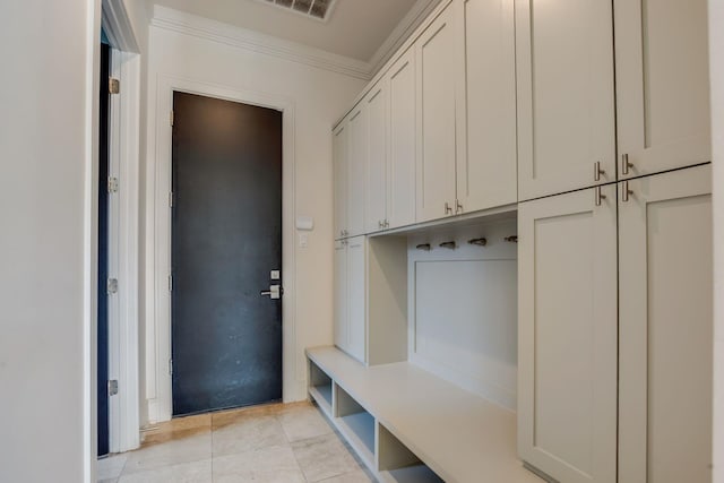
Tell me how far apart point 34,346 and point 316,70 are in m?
2.85

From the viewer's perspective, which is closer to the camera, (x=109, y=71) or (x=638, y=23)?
(x=638, y=23)

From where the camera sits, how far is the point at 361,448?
199 cm

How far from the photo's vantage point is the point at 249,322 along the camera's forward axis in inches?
109

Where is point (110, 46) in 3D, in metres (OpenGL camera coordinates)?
(-1.53, 1.18, -2.14)

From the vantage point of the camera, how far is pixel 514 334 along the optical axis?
178 centimetres

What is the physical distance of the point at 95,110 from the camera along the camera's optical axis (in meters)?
1.40

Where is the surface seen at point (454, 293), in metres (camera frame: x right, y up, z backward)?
(0.57, -0.32, -2.19)

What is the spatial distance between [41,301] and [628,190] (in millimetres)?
1686

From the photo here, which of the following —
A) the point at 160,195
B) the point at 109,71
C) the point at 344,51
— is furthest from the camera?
the point at 344,51

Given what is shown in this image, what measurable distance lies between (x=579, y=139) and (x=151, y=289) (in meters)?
2.66

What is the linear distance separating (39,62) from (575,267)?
1.69 m

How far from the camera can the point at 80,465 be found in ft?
4.22

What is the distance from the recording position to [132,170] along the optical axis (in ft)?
7.16

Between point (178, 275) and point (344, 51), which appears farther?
point (344, 51)

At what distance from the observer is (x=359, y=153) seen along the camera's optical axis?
8.55 feet

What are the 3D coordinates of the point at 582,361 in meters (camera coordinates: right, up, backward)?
(0.66, -0.36, -1.05)

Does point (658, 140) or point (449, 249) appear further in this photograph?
point (449, 249)

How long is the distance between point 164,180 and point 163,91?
663 millimetres

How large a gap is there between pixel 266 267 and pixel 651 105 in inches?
99.1

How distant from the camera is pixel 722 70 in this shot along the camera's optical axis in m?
0.37

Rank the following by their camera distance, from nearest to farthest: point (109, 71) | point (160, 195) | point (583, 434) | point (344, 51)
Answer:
point (583, 434) < point (109, 71) < point (160, 195) < point (344, 51)

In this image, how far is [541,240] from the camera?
3.90 feet
